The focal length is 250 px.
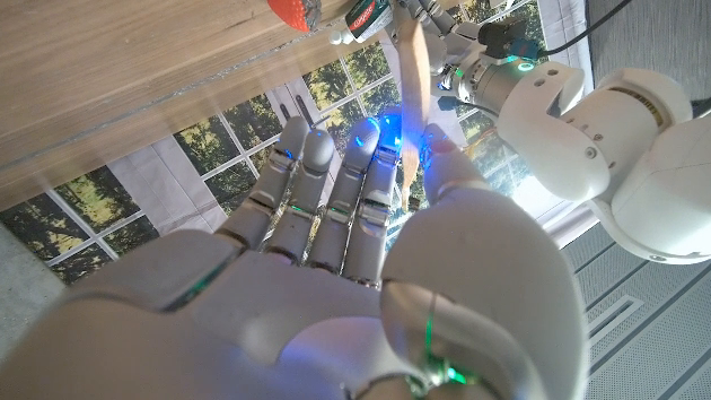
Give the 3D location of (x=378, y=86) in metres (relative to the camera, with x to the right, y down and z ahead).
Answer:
(0.065, -0.289, 0.705)

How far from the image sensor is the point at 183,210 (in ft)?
2.098

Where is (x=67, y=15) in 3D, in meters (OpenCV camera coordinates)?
(-0.184, -0.109, 0.169)

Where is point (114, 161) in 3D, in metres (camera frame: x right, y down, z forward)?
(-0.542, -0.080, 0.585)

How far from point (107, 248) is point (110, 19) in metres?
0.641

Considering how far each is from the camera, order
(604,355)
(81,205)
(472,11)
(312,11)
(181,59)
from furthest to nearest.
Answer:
1. (604,355)
2. (472,11)
3. (81,205)
4. (181,59)
5. (312,11)

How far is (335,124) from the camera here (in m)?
0.693

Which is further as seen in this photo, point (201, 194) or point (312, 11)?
point (201, 194)

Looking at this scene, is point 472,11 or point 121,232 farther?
point 472,11

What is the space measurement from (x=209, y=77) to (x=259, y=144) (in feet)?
0.930

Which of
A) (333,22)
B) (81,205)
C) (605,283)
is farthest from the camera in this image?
(605,283)

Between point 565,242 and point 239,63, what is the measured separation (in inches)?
47.53

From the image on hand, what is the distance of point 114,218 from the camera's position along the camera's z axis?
60.9 centimetres

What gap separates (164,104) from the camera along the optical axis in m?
0.395

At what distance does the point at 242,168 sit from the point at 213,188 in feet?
0.269

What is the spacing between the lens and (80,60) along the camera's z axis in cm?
21.4

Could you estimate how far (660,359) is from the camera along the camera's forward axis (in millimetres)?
1116

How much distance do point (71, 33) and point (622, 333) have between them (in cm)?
205.2

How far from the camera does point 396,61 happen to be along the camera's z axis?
707 millimetres

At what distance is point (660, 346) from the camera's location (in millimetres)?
1149

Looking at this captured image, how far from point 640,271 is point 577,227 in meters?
1.031

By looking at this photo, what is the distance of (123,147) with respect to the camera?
513mm

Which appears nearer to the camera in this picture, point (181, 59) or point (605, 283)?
point (181, 59)
